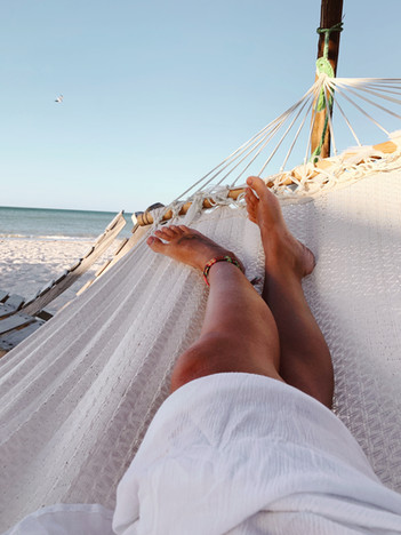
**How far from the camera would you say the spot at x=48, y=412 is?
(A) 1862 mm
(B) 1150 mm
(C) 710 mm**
C

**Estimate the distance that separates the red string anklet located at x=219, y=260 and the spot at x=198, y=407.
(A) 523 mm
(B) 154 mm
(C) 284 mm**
A

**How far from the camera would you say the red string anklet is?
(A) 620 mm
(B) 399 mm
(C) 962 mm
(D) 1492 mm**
C

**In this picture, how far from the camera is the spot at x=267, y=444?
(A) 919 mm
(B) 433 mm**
B

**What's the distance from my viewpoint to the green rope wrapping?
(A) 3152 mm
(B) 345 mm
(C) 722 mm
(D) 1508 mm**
D

